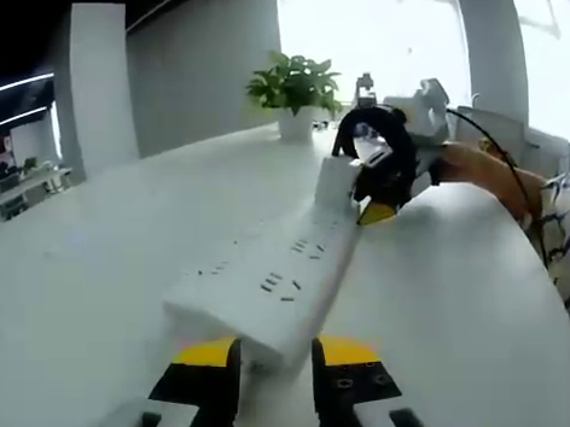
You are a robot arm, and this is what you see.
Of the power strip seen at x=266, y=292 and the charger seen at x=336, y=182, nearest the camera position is the power strip.
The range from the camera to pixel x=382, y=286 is 0.179 meters.
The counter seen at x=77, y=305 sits 0.154 meters from the camera.
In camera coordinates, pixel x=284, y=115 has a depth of 0.871 meters.
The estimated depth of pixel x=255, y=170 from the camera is 0.517 meters.
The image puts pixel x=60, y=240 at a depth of 0.267 meters.
